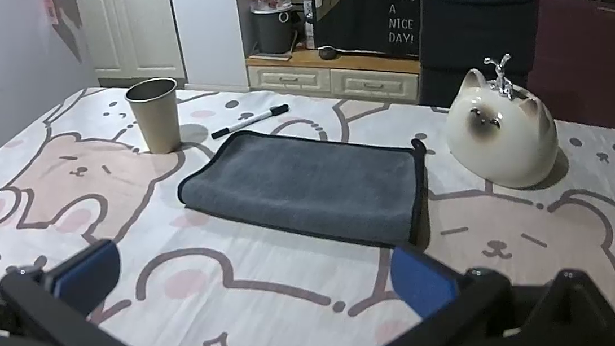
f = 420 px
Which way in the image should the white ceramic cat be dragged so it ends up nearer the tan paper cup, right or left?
Left.

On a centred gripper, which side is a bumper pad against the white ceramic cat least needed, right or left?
Left.

